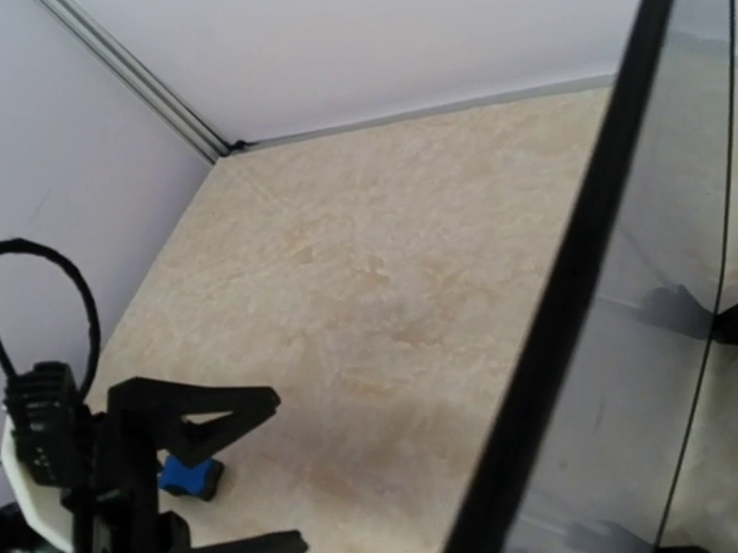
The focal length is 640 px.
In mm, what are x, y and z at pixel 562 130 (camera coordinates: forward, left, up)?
(567, -178, 134)

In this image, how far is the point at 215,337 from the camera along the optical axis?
2.325ft

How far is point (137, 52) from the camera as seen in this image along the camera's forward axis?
89.9 cm

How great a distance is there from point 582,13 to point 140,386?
1.618ft

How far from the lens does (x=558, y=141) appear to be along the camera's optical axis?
56.1 centimetres

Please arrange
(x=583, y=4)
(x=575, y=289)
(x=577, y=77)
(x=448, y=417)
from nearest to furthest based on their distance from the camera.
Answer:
(x=575, y=289) < (x=448, y=417) < (x=583, y=4) < (x=577, y=77)

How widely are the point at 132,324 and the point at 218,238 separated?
6.74 inches

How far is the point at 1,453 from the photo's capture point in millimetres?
231

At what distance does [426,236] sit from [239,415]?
304 millimetres

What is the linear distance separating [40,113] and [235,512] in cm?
63.0

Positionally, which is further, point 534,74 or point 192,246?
point 192,246

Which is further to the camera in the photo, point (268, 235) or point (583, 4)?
point (268, 235)

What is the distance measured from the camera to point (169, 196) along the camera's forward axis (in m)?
0.990

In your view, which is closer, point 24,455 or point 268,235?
point 24,455

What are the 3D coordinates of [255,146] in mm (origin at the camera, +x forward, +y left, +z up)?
(976, 176, 202)

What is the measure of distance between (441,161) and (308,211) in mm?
178

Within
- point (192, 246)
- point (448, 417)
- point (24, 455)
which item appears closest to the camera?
point (24, 455)

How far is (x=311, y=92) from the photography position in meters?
0.826

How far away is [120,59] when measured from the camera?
900mm

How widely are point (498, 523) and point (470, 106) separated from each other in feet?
2.185

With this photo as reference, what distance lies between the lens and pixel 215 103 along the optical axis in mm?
941

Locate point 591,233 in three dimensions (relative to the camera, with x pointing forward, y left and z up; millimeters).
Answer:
(84, -30, 6)

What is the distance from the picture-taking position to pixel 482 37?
2.061ft
